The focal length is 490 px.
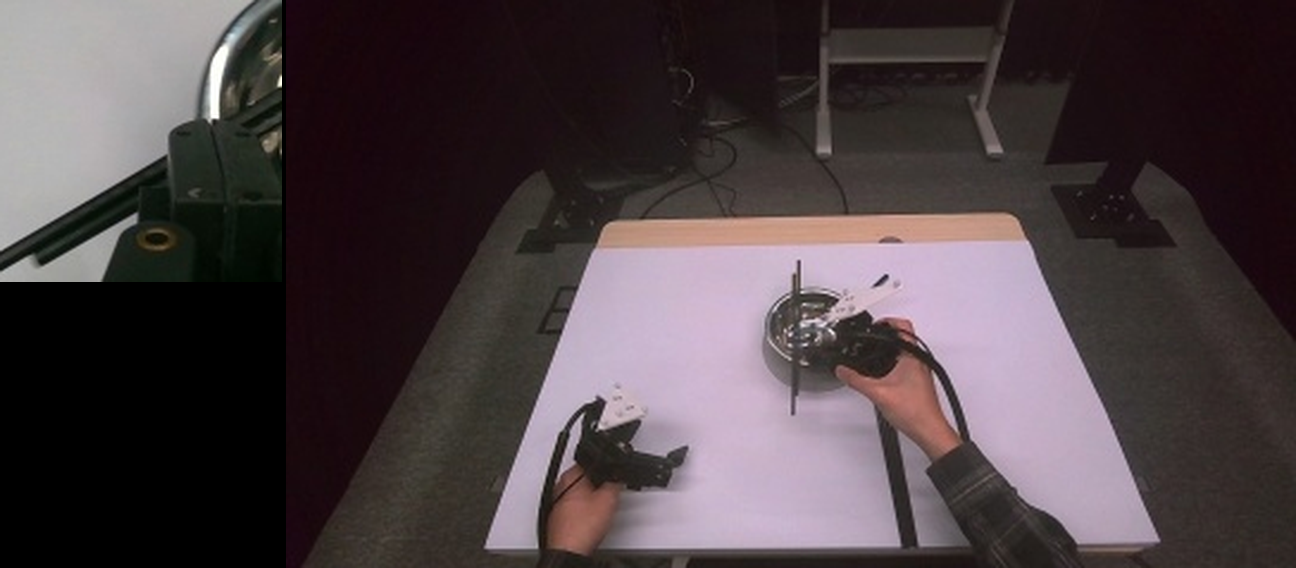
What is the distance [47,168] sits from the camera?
204 millimetres

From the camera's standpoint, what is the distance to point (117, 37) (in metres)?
0.237

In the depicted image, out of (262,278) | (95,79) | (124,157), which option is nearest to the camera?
(262,278)

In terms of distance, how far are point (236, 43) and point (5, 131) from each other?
0.111 meters

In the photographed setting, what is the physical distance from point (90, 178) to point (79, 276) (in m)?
0.040

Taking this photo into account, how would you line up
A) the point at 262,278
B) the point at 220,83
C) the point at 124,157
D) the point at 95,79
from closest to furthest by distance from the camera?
the point at 262,278
the point at 220,83
the point at 124,157
the point at 95,79

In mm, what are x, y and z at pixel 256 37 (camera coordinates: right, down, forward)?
(40, -36, 167)

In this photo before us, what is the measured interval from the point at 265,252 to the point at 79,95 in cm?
15.9

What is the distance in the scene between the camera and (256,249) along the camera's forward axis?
7.6 centimetres

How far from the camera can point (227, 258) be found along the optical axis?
0.252 feet

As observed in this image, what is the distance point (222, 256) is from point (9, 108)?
0.166 meters

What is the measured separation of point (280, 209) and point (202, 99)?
7.7cm

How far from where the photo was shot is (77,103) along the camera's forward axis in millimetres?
219

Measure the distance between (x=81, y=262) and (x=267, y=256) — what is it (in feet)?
0.388

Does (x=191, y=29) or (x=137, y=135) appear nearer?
(x=137, y=135)

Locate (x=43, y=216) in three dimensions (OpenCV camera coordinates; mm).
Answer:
(-38, 29, 194)

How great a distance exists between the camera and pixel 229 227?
0.248 ft

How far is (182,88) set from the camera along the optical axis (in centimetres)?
21.7

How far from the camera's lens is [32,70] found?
0.233 m

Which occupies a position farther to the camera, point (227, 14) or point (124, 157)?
point (227, 14)

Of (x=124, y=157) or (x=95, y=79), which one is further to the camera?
(x=95, y=79)

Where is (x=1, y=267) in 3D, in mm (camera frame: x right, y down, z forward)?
(-46, 42, 165)

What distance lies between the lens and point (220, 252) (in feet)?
0.254
